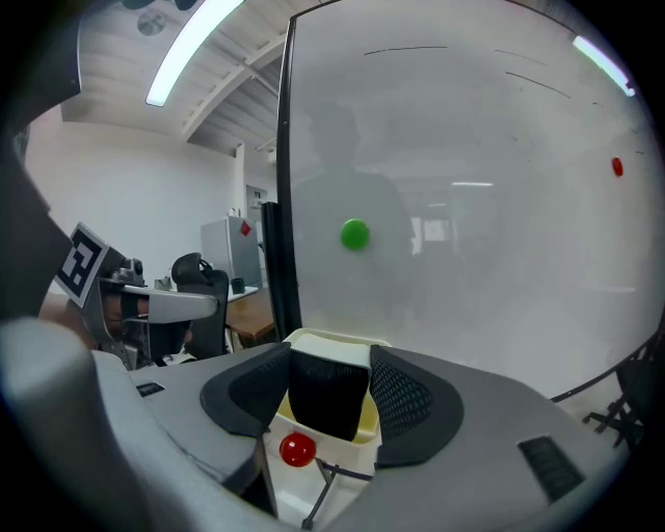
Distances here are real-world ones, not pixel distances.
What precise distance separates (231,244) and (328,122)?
7.249 feet

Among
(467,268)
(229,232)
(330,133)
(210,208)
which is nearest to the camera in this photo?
(467,268)

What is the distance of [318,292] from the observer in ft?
0.622

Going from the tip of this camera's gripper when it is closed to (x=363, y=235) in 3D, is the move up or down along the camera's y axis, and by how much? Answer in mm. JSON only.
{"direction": "up", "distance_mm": 83}

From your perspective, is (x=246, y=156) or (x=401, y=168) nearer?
(x=401, y=168)

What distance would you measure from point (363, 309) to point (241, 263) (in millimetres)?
2340

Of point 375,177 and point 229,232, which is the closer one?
point 375,177

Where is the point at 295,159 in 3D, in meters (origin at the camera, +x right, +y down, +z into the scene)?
(-0.046, -0.136, 0.181)

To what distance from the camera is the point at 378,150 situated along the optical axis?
0.143 meters

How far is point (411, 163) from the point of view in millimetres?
134

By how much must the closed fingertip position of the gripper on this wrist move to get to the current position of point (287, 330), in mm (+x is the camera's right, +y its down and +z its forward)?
(-56, 43, 105)

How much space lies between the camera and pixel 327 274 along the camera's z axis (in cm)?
18.2

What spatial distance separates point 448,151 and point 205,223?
9.966 feet

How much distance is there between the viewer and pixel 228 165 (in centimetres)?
242.3

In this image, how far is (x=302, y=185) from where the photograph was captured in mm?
181

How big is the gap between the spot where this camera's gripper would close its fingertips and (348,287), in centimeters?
7.8

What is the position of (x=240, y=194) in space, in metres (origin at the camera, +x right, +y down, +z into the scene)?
(-1.690, -1.295, 2.570)

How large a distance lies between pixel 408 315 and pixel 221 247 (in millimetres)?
2394

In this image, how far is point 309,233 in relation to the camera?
0.185 m

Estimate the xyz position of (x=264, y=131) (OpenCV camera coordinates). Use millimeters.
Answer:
(-1216, -2422, 2243)

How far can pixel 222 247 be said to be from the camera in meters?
1.915

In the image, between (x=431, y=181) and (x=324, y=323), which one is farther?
(x=324, y=323)

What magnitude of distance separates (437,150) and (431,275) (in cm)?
12.9

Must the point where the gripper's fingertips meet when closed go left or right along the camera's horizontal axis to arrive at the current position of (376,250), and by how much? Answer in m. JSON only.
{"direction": "right", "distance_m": 0.054}

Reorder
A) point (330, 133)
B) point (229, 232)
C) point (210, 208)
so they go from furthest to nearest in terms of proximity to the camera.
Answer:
1. point (210, 208)
2. point (229, 232)
3. point (330, 133)

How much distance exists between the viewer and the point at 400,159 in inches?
5.40

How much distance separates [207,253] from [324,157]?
103.72 inches
